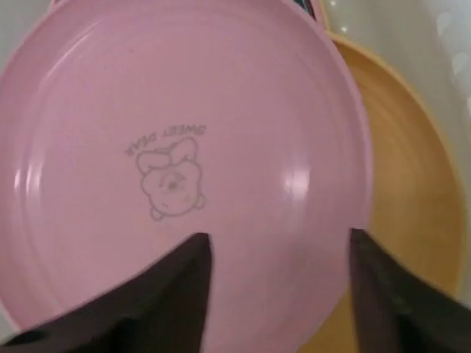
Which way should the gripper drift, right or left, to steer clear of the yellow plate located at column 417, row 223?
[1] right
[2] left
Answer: 2
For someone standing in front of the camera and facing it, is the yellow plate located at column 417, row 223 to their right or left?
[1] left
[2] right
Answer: 1
